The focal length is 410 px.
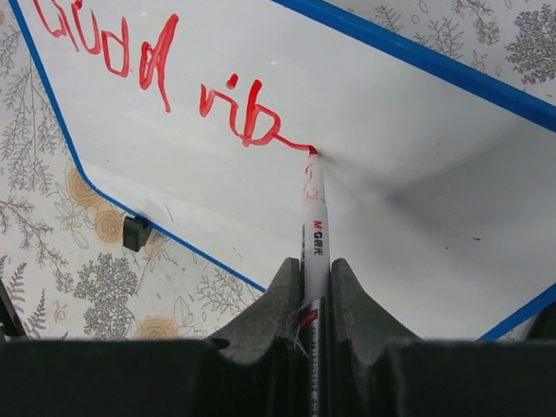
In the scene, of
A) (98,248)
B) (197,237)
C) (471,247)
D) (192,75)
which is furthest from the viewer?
(98,248)

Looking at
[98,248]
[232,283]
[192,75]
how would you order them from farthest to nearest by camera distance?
[98,248]
[232,283]
[192,75]

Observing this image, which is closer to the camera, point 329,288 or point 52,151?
point 329,288

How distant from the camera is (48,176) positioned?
0.377 m

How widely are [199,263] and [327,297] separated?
25.4 centimetres

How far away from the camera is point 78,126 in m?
0.281

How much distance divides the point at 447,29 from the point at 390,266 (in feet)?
0.695

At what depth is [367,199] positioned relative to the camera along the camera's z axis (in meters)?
0.180

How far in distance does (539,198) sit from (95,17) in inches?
8.18

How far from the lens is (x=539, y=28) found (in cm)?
29.2

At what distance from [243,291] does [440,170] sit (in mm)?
222

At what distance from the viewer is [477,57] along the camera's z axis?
0.301m

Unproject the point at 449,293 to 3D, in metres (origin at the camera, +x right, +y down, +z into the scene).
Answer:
(0.084, 0.041, 0.191)

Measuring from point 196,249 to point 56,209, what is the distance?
0.482 feet

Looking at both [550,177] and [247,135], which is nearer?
[550,177]

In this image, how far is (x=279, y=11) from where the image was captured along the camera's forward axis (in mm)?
145

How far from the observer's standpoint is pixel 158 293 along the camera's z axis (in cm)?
35.3

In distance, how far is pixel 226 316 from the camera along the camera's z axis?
0.340 meters

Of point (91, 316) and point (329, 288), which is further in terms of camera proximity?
point (91, 316)

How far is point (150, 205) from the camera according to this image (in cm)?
30.6

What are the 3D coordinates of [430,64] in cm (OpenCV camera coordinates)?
(4.9, -4.6, 12.6)

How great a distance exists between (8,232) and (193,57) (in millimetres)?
297

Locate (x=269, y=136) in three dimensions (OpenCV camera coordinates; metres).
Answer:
(-0.003, -0.033, 0.189)
